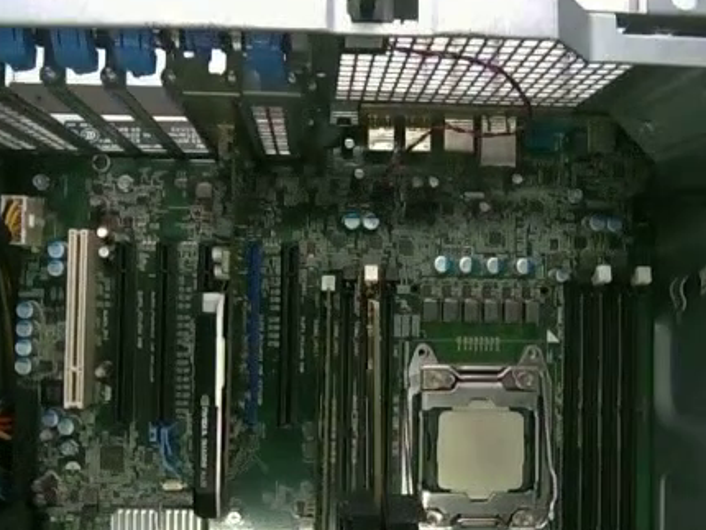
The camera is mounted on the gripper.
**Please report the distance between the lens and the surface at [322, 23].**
Approx. 180 millimeters

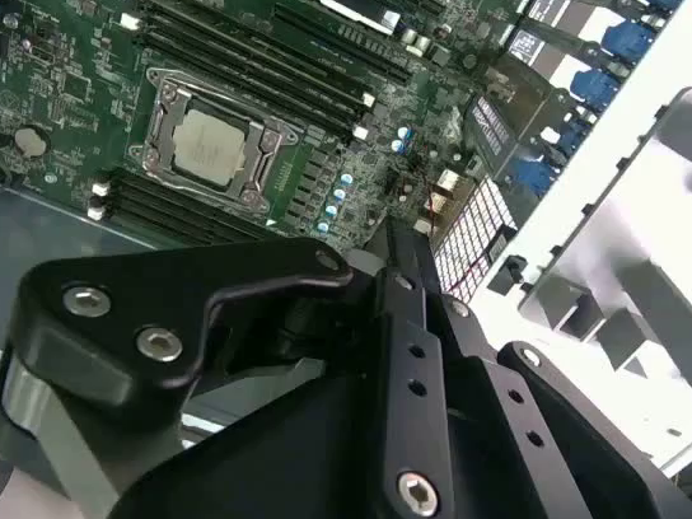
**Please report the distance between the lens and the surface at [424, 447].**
Approx. 72 millimeters

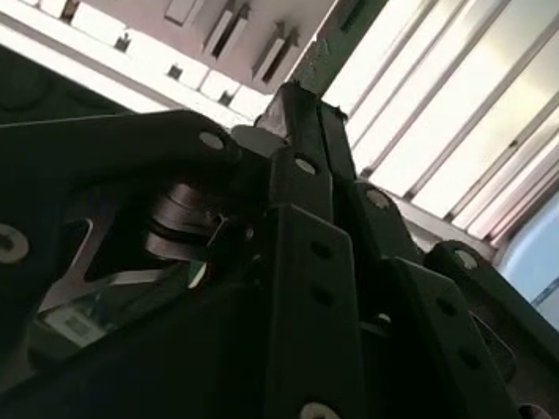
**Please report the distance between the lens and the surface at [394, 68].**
Approx. 421 millimeters

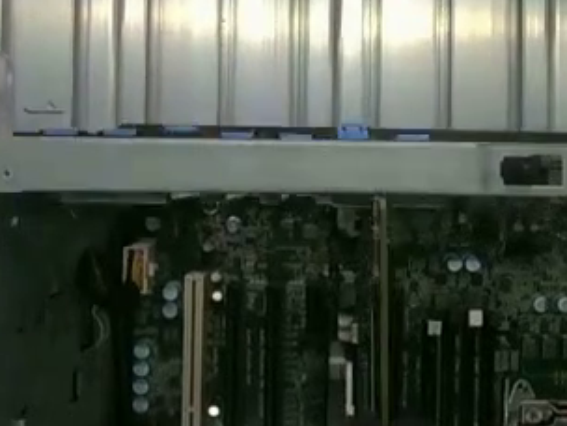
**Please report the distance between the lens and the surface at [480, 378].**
Approx. 382 millimeters

